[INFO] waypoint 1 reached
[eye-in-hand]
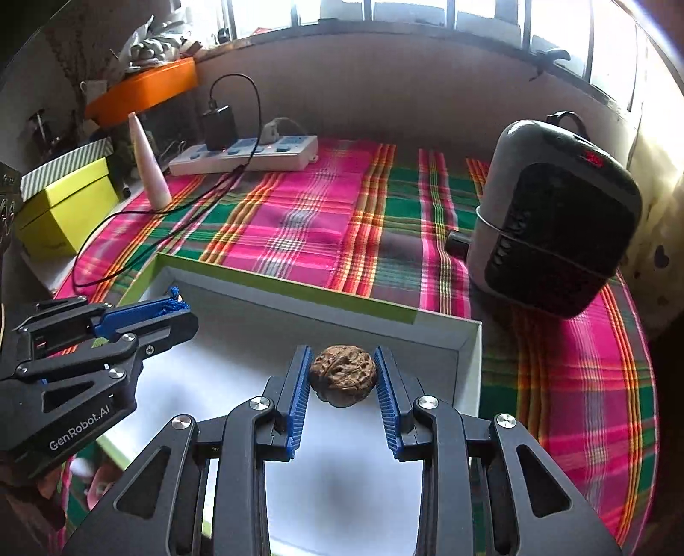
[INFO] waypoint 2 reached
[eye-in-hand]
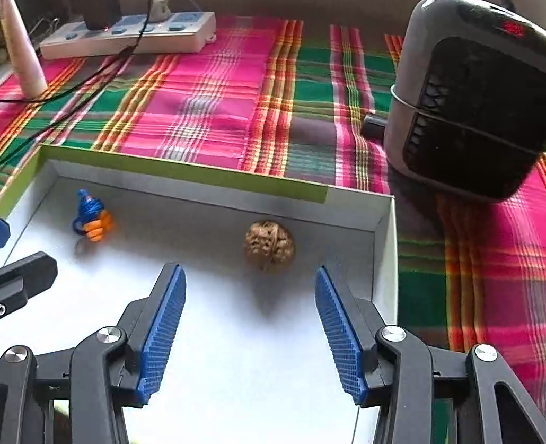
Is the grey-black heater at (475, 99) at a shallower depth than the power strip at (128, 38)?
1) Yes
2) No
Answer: 1
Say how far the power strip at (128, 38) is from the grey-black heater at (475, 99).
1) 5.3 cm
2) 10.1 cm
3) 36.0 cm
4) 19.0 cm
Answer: 3
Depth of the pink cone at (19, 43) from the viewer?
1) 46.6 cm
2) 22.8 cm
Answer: 2
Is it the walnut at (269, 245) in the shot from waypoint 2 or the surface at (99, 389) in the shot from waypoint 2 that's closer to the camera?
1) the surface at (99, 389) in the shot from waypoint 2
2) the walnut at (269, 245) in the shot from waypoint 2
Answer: 1
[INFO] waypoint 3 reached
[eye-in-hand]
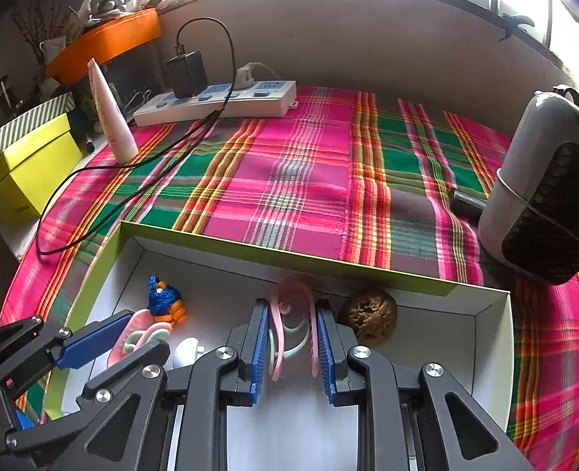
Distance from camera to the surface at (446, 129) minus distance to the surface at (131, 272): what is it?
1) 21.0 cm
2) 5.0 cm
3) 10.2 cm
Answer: 3
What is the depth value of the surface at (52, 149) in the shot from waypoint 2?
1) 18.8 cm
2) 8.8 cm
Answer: 1
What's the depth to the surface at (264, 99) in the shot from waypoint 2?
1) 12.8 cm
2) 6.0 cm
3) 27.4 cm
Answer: 3
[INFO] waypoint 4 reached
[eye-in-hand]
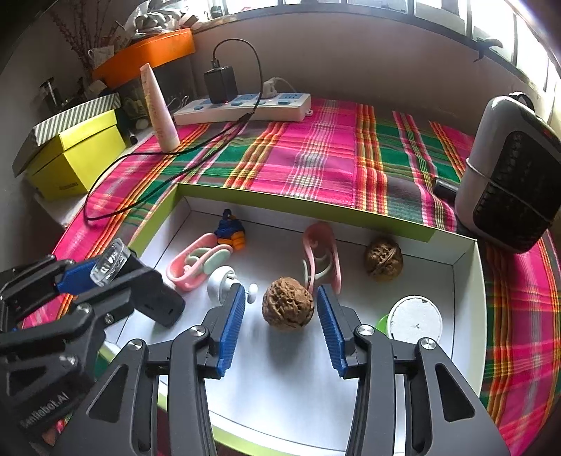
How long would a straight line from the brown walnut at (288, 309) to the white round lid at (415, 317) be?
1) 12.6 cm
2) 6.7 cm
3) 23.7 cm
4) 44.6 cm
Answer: 2
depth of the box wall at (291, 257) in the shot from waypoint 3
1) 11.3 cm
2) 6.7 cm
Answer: 1
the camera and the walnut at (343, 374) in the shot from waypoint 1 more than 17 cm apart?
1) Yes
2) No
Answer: 2
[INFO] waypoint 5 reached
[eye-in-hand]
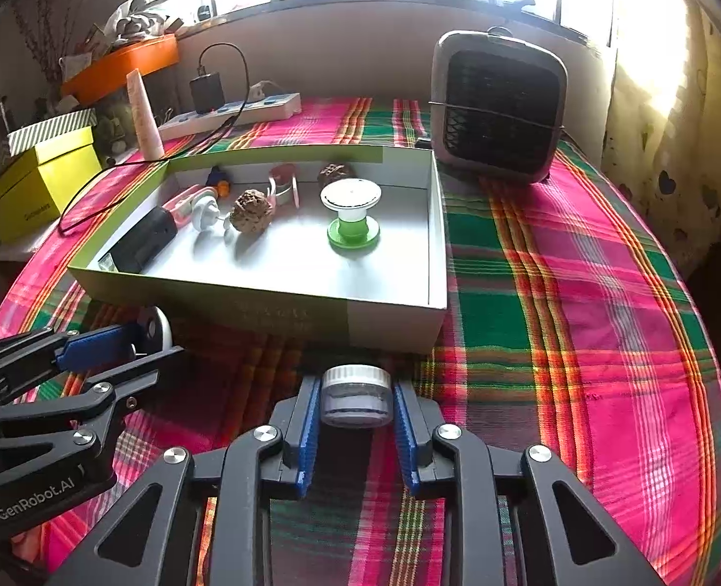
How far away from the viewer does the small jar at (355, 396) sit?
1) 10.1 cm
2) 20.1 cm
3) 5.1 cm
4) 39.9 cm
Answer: 1
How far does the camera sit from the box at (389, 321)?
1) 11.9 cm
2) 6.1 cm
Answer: 1
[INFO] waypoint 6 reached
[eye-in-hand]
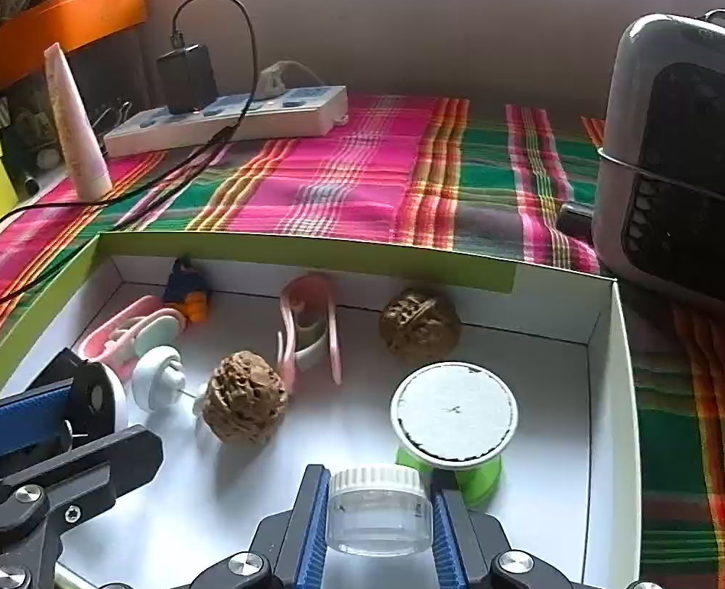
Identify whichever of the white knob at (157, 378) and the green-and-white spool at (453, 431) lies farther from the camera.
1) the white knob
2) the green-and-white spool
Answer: 1
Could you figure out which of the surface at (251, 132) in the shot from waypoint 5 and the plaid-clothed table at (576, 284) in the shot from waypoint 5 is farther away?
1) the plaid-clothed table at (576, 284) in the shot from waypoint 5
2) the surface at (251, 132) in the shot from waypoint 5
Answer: 2
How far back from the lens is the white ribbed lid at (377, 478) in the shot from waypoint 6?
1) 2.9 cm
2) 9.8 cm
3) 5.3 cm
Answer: 2
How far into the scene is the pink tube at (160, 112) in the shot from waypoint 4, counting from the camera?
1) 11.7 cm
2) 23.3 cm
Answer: 2
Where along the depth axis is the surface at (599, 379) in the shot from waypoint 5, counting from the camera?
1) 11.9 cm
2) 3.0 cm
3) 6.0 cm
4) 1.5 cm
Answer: 1
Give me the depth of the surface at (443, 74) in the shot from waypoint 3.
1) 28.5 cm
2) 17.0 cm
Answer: 1
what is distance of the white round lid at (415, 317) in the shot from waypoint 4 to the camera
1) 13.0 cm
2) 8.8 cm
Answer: 2
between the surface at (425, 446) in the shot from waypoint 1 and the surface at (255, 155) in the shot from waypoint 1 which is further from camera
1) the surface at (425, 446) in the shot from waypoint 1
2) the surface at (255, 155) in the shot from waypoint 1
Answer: 2
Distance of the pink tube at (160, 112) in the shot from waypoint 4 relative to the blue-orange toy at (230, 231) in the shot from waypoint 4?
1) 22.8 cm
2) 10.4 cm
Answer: 1
